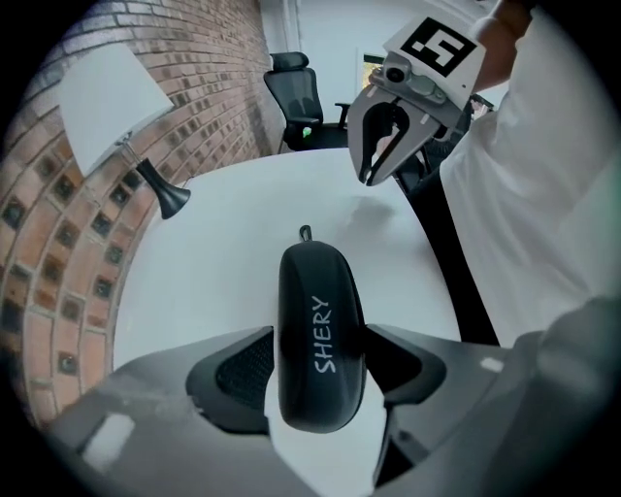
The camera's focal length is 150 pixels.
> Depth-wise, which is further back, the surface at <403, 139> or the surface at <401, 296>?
The surface at <401, 296>.
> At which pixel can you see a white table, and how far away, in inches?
<213, 272>, 7 inches
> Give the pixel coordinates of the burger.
No burger in view.
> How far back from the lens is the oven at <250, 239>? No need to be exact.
Not in frame.
